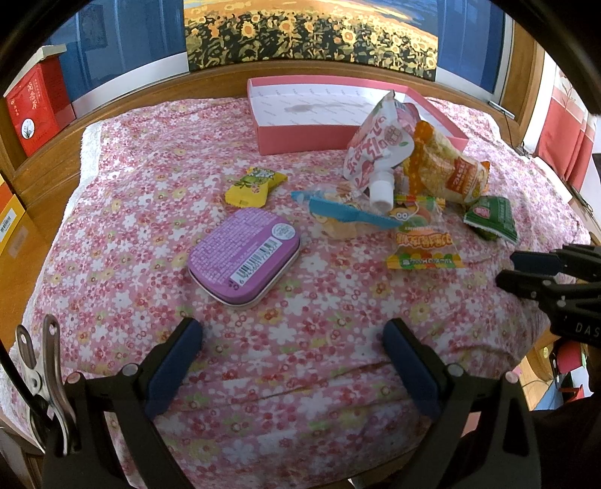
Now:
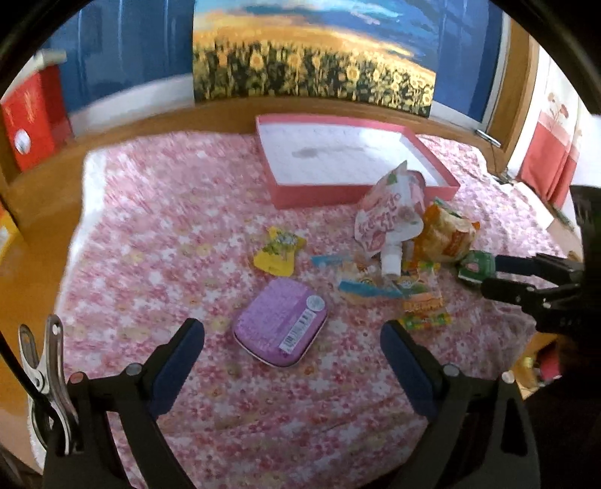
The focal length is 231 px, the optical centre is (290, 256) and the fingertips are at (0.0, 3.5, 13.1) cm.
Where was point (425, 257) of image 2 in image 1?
[424, 190]
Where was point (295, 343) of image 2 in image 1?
[250, 273]
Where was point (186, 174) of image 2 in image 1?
[176, 134]
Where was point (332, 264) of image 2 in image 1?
[312, 194]
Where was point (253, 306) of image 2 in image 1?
[212, 235]
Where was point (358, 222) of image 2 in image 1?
[347, 160]
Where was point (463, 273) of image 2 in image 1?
[472, 218]
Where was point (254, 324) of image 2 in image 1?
[207, 254]
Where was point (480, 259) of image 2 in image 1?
[492, 204]
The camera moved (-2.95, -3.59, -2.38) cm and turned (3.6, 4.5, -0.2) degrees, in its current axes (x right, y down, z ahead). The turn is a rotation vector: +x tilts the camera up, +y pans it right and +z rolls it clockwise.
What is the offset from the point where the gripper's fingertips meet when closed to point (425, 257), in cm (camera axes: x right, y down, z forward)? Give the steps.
Match in image 1: (424, 190)
Lens distortion: too large to triangulate
Depth by eye ≈ 16.2 cm
Right of the camera ≈ 10.8 cm
Down from the camera ≈ 0.1 cm
From the fingertips = (right, down, depth) − fingertips = (10.8, 0.1, 16.2) − (0.0, 3.5, 13.1) = (10.8, -3.4, 3.1) cm
Between the fingers? no
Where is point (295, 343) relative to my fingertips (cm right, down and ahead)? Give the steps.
Match in image 1: (250, 273)
Lens distortion: small
Without the rotation = (250, 273) rotated by (-3.6, -4.5, 0.2) degrees = (231, 288)
Shift in x = 231 − 295 = -64 px
Pixels from centre = 231 − 290 = -59 px
Depth = (focal length × move right − pixels from centre × move ahead) / shift = (231 × (-2.95) − (-59) × (-2.38)) / (-64) = (-681.45 − 140.42) / (-64) = -821.87 / (-64) = 12.8 cm
Right of the camera ≈ 0.3 cm
Down from the camera ≈ 5.1 cm
From the fingertips = (right, down, depth) − fingertips = (0.3, 5.1, 12.8) − (0.0, 3.5, 13.1) = (0.3, 1.6, -0.3) cm
Between the fingers? maybe
